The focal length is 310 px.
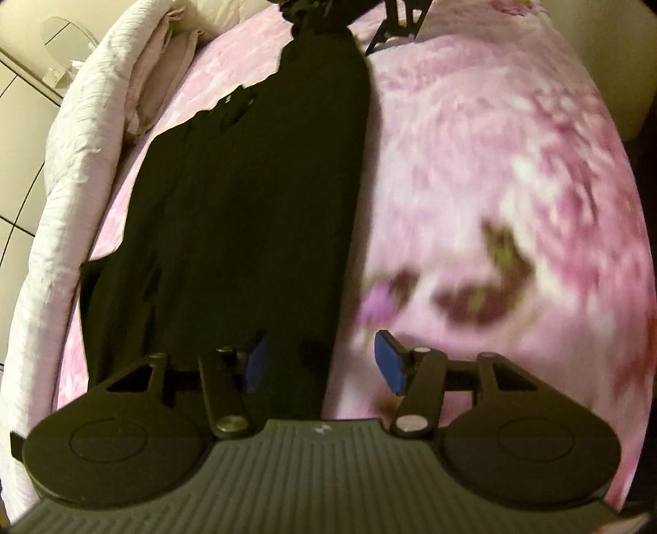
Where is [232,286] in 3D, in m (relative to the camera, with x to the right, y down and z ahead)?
(-0.073, 0.014, 0.228)

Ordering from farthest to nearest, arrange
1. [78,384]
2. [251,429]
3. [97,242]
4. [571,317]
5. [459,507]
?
1. [97,242]
2. [78,384]
3. [571,317]
4. [251,429]
5. [459,507]

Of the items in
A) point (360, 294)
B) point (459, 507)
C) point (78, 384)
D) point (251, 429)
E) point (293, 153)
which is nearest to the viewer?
point (459, 507)

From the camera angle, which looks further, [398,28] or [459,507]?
[398,28]

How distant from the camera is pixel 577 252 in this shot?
12.9 centimetres

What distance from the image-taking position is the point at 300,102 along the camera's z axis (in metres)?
0.269

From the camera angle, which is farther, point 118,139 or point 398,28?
point 118,139

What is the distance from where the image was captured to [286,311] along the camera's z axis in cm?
19.7

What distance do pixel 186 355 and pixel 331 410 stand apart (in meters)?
0.133

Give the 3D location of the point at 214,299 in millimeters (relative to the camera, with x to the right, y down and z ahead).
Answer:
(-91, 25, 234)

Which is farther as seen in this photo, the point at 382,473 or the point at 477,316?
the point at 477,316

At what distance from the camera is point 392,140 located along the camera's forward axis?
22.0 centimetres

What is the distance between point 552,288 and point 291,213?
18.4 centimetres

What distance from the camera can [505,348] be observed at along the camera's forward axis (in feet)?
0.445

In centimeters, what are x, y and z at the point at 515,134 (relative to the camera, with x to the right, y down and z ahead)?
(13.2, -9.3, 17.0)

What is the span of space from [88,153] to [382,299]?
71.5 centimetres

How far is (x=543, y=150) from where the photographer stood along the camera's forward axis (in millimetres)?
157

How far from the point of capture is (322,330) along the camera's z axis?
7.17 inches

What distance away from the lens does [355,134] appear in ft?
0.746

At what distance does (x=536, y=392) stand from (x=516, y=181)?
0.479 ft

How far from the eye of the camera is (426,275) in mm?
172

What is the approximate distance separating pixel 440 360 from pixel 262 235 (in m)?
0.174

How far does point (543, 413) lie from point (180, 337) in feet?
0.852
